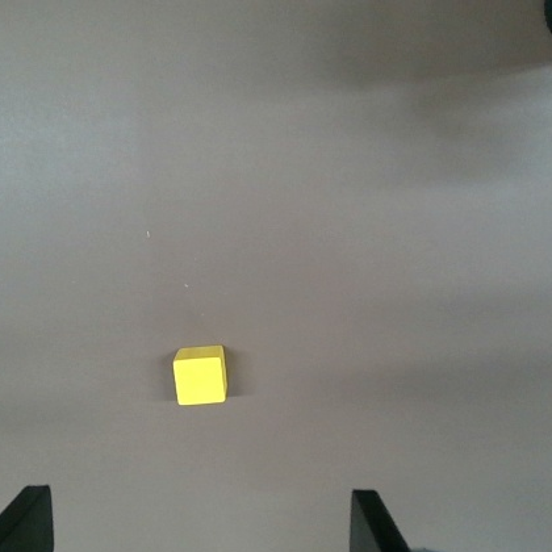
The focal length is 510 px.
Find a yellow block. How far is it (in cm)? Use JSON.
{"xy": [197, 367], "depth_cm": 51.3}
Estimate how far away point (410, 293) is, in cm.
54.2
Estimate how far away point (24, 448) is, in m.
0.59
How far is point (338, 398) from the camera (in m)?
0.57
